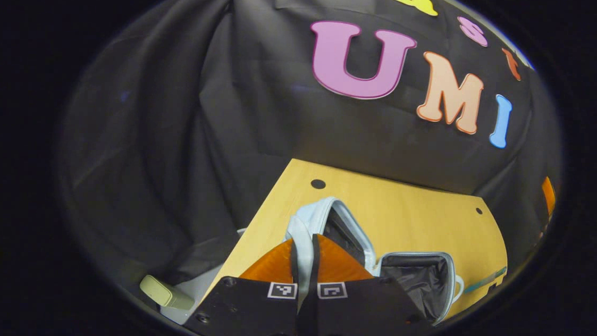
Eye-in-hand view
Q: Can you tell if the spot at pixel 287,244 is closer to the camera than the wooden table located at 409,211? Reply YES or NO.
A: YES.
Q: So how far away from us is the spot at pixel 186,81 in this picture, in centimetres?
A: Roughly 41.1 cm.
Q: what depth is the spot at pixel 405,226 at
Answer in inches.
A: Roughly 16.7 in.
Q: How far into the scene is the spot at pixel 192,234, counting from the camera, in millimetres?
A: Roughly 662 mm.
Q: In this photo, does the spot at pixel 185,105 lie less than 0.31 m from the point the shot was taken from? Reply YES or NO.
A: NO.
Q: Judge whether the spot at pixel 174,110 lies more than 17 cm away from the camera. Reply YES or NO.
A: YES.
